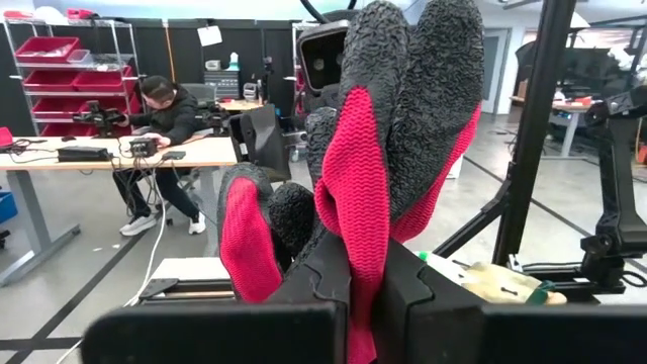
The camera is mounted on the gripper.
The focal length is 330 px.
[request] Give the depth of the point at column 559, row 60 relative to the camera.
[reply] 0.52 m.
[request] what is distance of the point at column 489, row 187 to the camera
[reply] 3.62 m.
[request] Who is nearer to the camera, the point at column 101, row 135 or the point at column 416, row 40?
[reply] The point at column 416, row 40.
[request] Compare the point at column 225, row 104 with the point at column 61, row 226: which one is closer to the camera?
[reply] The point at column 61, row 226.
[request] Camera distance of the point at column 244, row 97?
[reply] 4.43 m.
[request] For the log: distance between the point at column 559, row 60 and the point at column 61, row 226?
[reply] 3.43 m.
